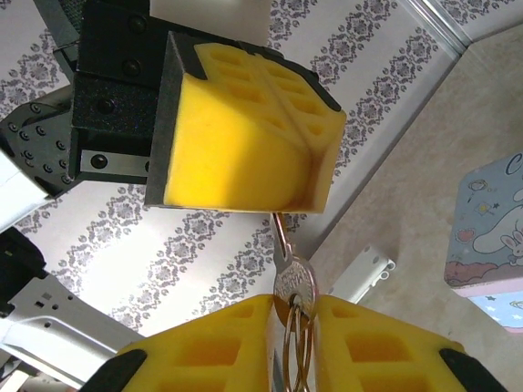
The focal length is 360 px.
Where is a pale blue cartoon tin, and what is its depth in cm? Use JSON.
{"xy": [517, 232], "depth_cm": 25.9}
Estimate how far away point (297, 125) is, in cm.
9.0
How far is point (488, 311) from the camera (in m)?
0.282
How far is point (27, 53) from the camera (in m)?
0.617
